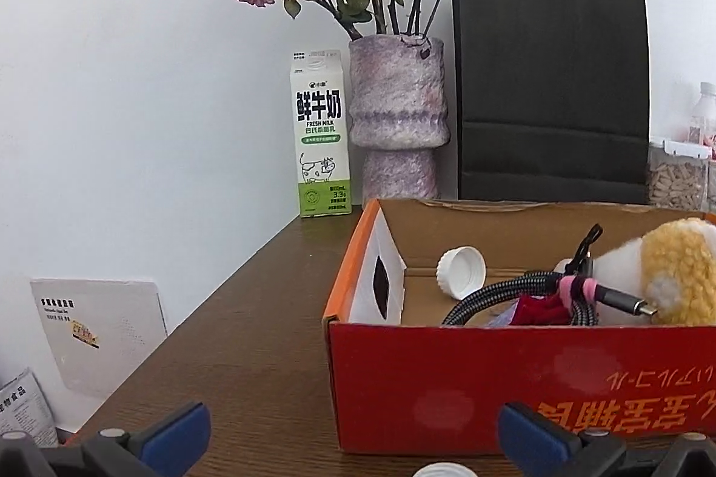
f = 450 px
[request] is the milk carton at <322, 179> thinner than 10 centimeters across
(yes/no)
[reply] yes
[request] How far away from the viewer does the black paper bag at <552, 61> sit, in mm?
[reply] 478 millimeters
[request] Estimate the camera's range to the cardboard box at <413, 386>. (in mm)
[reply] 181 millimeters
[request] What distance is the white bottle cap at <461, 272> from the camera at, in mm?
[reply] 346 millimeters
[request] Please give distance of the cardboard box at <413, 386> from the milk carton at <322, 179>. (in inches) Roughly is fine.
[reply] 19 inches
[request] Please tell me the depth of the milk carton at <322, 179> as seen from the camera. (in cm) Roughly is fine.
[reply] 61 centimeters
